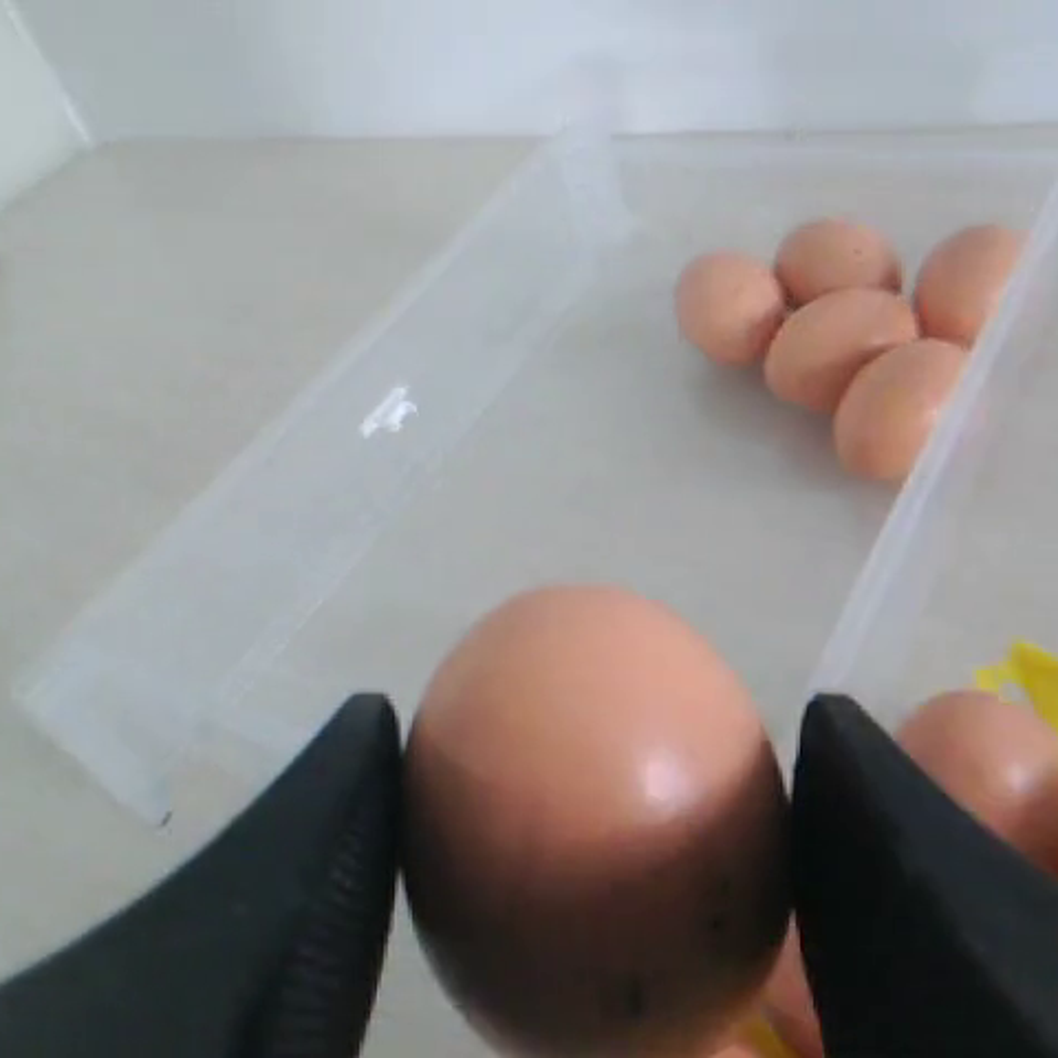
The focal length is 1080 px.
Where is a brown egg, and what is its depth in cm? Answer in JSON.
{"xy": [598, 799], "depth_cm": 9.5}
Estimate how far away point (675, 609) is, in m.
0.39
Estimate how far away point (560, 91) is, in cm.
66.3
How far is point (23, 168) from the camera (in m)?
0.90
